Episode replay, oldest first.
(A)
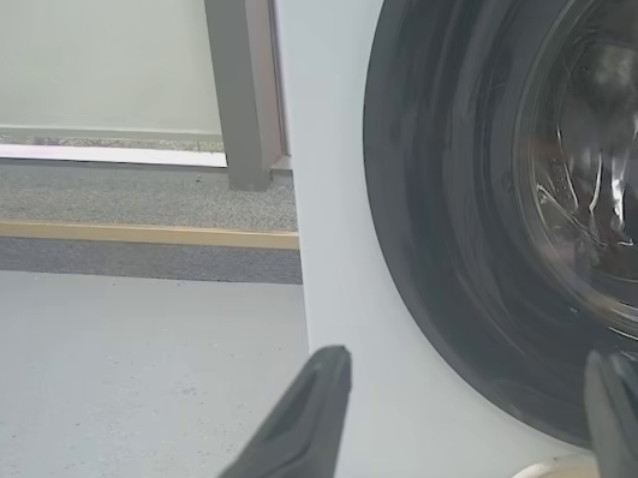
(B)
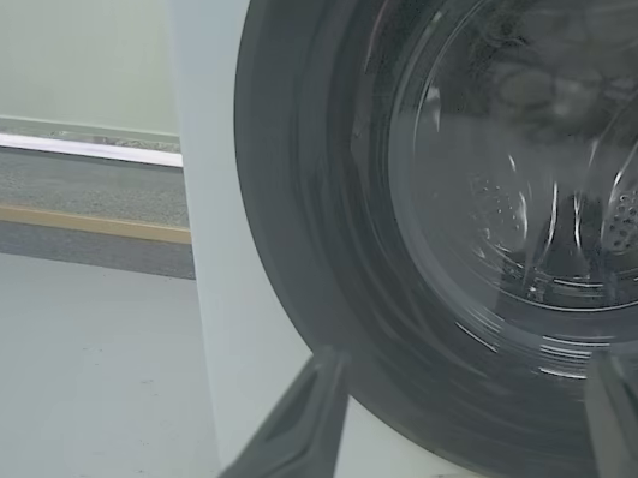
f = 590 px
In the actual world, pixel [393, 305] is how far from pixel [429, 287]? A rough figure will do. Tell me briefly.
Around 36 mm, point to point.
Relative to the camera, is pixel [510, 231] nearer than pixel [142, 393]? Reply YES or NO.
YES.
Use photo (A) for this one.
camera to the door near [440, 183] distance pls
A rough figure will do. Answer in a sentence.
It's about 394 mm away.
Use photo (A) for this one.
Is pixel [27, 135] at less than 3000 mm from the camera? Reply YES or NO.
YES.
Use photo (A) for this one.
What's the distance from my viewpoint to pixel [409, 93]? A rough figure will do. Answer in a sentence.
It's about 367 mm away.
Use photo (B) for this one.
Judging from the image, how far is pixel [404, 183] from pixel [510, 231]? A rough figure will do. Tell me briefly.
Roughly 89 mm.
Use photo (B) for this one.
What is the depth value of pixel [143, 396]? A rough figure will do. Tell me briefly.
Close to 995 mm.
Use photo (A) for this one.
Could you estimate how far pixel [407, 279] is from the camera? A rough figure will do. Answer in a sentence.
The camera is 416 mm from pixel [407, 279].
